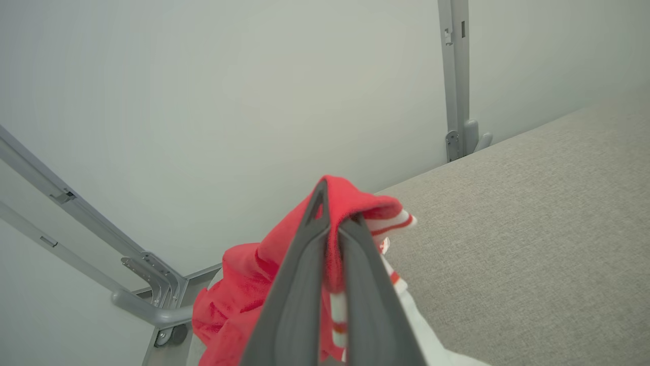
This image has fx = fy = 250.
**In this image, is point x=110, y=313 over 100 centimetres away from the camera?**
nope

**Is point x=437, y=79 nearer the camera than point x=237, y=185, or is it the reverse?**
point x=437, y=79

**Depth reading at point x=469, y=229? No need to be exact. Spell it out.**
twenty-nine centimetres

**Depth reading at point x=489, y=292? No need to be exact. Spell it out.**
twenty-three centimetres

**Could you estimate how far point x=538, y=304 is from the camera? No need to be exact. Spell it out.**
twenty-one centimetres

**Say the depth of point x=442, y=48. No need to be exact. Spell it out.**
forty-five centimetres

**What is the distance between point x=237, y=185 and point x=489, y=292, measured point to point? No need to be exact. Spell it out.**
fifty centimetres

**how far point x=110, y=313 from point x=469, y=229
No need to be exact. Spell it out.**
seventy-eight centimetres

